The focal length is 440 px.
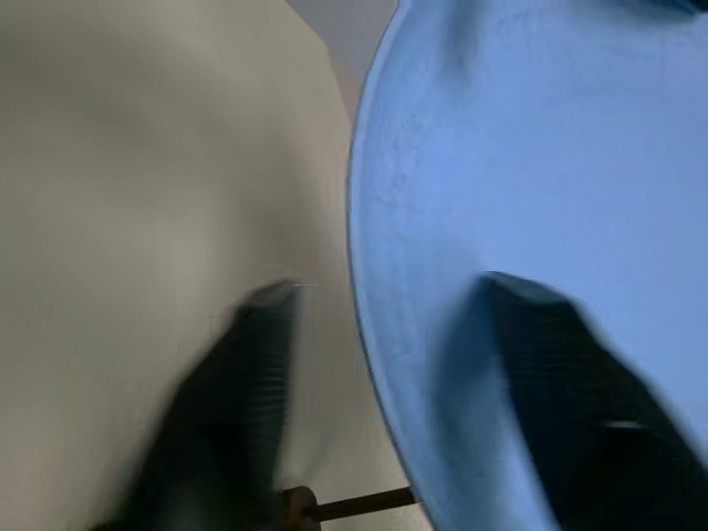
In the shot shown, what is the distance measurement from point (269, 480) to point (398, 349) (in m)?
0.04

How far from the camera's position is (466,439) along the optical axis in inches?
3.65

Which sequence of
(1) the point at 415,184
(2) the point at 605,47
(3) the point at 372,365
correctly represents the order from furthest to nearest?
(2) the point at 605,47 > (1) the point at 415,184 > (3) the point at 372,365

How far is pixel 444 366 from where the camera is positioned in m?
0.10

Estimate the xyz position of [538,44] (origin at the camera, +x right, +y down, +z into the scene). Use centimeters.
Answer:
(5.6, -6.5, 12.7)

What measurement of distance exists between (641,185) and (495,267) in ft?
0.20

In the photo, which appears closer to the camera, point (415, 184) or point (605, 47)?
point (415, 184)

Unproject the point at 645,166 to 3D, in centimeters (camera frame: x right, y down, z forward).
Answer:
(9.3, -3.1, 13.5)

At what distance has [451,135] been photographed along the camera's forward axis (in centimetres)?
11.2

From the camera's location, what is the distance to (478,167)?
11.6 cm

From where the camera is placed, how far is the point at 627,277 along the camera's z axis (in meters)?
0.12

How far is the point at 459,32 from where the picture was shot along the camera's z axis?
0.11 m

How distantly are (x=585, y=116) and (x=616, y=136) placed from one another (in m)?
0.01

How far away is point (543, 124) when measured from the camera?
127 mm

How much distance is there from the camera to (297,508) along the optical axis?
228 millimetres

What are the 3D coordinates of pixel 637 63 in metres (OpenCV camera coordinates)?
(0.093, -0.065, 0.139)

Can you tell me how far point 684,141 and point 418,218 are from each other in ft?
0.34

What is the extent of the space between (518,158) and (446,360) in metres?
0.06

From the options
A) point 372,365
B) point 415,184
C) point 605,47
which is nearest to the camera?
point 372,365

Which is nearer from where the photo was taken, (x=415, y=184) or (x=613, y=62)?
(x=415, y=184)

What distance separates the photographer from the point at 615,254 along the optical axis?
122mm

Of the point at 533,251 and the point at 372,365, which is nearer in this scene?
the point at 372,365

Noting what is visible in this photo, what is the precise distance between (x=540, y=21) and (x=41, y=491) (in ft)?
0.74
